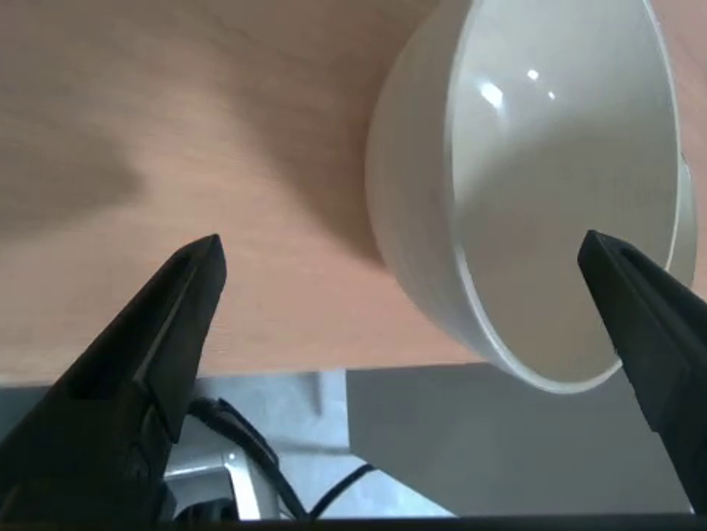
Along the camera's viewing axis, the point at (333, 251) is 16.6 cm out.
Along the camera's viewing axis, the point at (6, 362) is 11.0 cm out.
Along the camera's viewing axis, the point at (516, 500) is 65.9 cm out.
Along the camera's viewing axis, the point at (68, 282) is 11.7 cm out.
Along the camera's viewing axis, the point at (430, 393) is 79.8 cm out.
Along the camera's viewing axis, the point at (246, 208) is 14.6 cm out.
